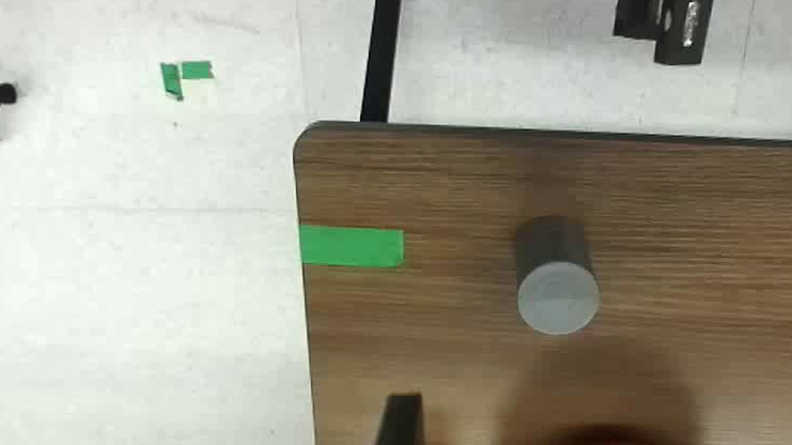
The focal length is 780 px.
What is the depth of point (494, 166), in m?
0.439
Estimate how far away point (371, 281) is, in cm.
47.6
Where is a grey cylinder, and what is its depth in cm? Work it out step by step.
Location: (558, 286)
Opposite edges: (517, 277), (593, 273)
Apparent size = √((593 - 517)² + (277 - 273)²) = 76 px
True size ≈ 3.9 cm
Depth = focal length · true size / apparent size = 780 · 3.9 / 76 = 40.0 cm
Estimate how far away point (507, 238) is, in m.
0.463
